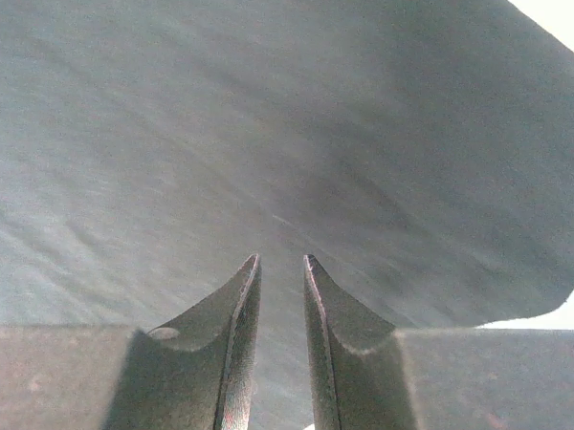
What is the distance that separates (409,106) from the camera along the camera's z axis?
0.14 metres

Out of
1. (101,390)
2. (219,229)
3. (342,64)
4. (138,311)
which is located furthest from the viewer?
(138,311)

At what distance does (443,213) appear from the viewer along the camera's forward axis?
15.5 cm

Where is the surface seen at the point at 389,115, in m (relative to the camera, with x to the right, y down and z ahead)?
(0.039, -0.038, 0.141)

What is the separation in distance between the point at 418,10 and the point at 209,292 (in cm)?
17.4

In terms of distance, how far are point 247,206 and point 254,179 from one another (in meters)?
0.02

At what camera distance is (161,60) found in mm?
157

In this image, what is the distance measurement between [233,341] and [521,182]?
0.12 metres

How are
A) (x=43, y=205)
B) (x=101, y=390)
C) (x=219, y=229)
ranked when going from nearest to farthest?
(x=101, y=390) → (x=219, y=229) → (x=43, y=205)

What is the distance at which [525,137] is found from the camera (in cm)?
13.0

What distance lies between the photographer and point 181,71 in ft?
0.51

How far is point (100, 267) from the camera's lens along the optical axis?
0.24m

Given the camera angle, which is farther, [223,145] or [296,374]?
[296,374]

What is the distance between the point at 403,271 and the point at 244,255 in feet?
0.26

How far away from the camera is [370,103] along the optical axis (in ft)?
0.46

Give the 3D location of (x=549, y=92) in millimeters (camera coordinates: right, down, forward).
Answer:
(86, -40, 121)

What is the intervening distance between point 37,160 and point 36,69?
0.172ft

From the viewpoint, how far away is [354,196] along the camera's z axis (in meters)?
0.16

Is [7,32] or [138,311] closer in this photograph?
[7,32]

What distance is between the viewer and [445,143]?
0.14 meters

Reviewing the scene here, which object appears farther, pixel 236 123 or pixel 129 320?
pixel 129 320

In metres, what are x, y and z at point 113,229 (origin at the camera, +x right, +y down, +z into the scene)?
(-0.101, 0.009, 0.217)

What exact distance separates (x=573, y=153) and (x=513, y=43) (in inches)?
1.71
